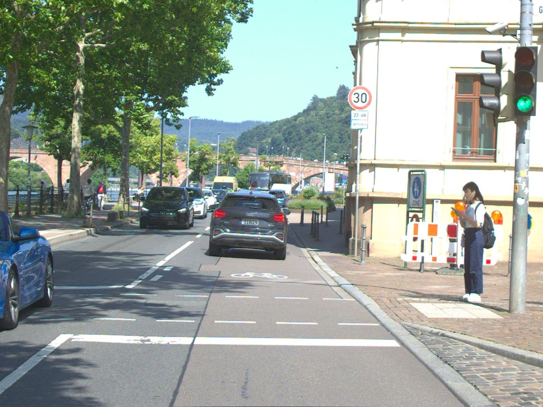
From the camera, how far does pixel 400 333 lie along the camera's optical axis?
12.5 m

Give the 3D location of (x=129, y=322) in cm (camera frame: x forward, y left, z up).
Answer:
(1306, 160, -132)

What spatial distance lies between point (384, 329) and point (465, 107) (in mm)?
15984

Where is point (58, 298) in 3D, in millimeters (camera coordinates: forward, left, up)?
(14836, 2717, -1208)

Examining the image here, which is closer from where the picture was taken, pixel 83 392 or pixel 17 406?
pixel 17 406

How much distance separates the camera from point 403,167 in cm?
2831

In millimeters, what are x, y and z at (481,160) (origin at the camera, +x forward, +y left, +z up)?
(28253, -5082, 1039)

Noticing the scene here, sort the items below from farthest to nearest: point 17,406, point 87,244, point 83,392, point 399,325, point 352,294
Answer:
1. point 87,244
2. point 352,294
3. point 399,325
4. point 83,392
5. point 17,406

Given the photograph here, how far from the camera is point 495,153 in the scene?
28267 millimetres

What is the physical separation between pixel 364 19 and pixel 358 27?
494cm

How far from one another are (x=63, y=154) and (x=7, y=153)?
130 feet

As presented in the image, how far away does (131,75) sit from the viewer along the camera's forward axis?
5230cm

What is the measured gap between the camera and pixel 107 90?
165 ft

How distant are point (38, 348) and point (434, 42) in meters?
19.1

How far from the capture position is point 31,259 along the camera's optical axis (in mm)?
12879

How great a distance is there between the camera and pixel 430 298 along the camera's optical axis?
1682 cm

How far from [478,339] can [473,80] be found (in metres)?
17.5

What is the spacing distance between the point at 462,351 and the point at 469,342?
1.32ft

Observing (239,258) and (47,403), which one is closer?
(47,403)

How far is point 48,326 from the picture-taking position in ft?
41.9

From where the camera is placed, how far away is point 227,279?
780 inches

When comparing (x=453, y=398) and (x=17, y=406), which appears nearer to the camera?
(x=17, y=406)

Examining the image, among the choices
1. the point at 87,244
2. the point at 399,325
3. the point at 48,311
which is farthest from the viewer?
the point at 87,244
